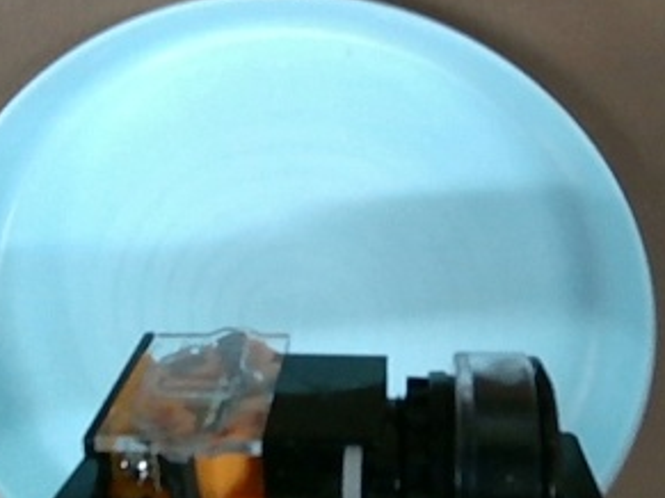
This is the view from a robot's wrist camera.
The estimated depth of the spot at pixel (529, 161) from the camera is 21.6 cm.
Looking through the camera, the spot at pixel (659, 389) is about 24.9 cm away.
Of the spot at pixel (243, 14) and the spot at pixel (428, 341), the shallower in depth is the spot at pixel (243, 14).
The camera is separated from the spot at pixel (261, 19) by 20.5 cm.
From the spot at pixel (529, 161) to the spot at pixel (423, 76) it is 3.4 cm.
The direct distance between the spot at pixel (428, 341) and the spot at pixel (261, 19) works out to 9.6 cm.
